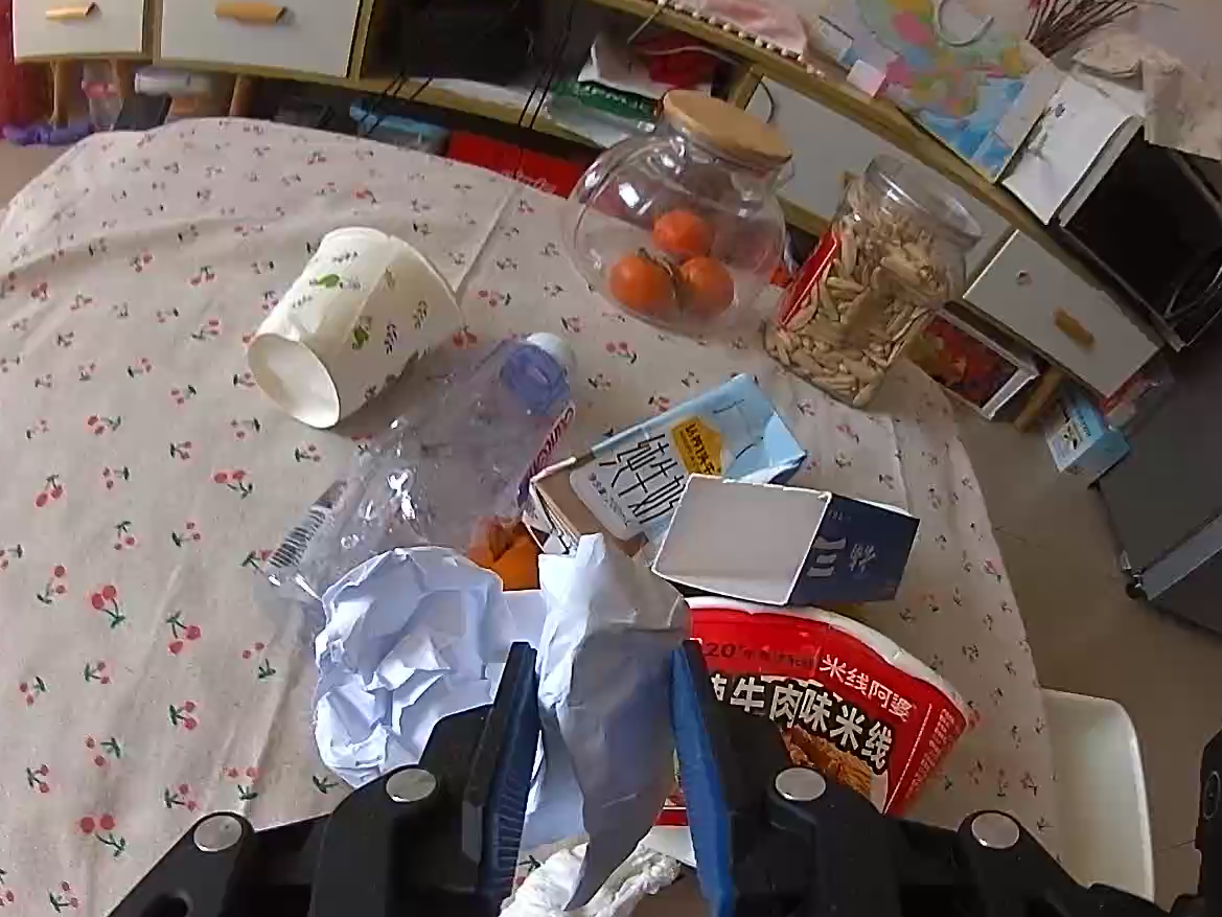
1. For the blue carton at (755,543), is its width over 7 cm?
no
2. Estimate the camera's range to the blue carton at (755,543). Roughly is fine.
8 in
